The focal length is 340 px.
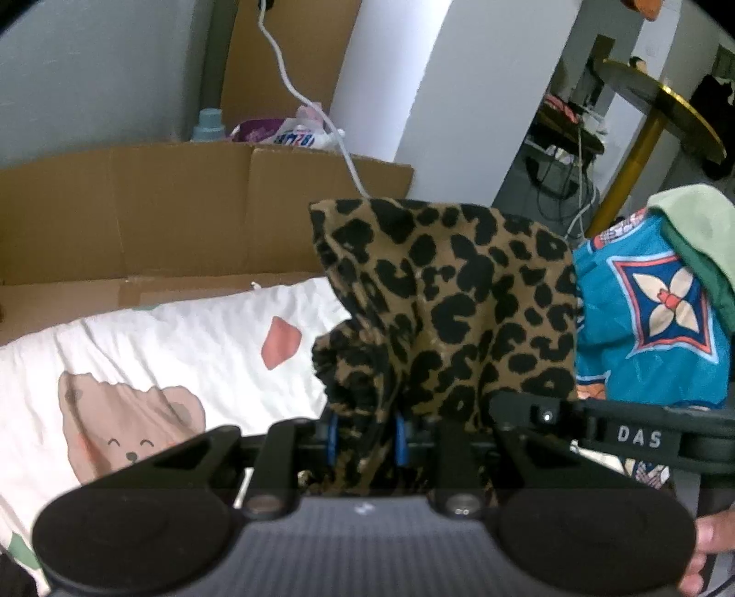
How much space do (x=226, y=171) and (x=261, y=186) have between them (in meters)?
0.053

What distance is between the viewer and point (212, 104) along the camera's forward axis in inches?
19.27

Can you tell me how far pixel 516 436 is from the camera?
85 mm

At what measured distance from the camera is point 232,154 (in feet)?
1.230

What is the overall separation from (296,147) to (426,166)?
0.203 m

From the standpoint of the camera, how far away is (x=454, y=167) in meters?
0.501

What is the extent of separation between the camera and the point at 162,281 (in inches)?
17.81

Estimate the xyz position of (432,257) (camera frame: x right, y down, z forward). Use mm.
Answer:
(32, -34, 169)

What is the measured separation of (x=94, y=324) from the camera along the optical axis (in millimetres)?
347

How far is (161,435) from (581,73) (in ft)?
11.996

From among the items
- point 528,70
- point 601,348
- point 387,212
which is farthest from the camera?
point 601,348

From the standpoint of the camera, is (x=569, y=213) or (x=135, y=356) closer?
(x=135, y=356)

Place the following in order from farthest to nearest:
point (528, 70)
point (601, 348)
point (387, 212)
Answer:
1. point (601, 348)
2. point (528, 70)
3. point (387, 212)

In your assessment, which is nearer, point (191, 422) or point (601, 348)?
point (191, 422)

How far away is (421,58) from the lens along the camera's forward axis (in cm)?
36.0

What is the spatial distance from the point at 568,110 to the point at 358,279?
816 mm

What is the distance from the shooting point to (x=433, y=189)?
0.521 m

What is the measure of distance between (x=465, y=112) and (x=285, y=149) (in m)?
0.273

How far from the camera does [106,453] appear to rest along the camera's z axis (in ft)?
0.845

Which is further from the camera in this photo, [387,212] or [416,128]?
[416,128]

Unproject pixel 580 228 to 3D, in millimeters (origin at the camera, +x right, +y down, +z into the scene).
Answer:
(567, -261, 762)

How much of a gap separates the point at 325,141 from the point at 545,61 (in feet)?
1.290

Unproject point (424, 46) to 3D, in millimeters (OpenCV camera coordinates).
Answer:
(76, -383, 346)
